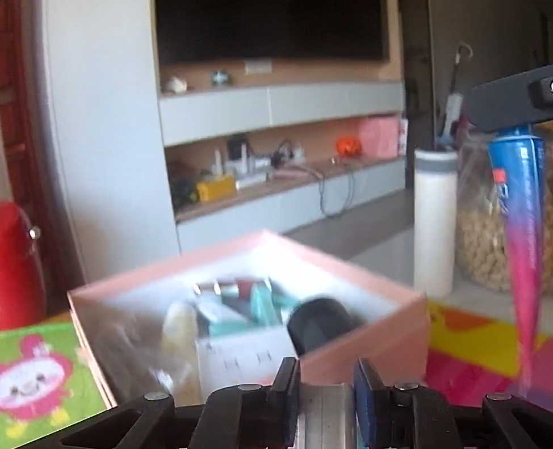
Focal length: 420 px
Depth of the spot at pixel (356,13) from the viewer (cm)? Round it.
Somewhere near 242 cm.
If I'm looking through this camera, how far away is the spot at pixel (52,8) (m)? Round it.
It's about 1.29 m away.
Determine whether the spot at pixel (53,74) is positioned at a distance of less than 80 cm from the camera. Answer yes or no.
No
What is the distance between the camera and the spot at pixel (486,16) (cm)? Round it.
Roughly 351 cm from the viewpoint.
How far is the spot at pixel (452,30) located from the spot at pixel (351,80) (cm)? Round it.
They're about 148 cm apart.
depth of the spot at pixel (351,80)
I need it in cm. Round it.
Somewhere near 242 cm.
